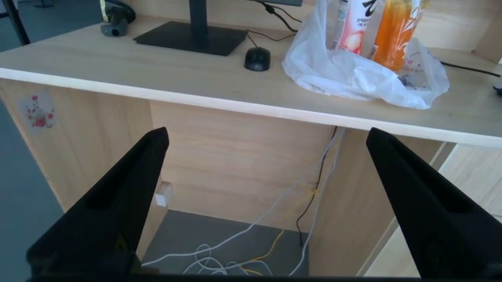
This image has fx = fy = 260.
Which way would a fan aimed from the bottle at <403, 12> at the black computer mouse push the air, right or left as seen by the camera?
left
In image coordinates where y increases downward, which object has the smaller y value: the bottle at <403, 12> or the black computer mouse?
the bottle
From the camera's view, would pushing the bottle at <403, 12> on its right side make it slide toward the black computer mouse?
yes
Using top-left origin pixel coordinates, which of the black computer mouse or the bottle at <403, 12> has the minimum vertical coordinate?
the bottle
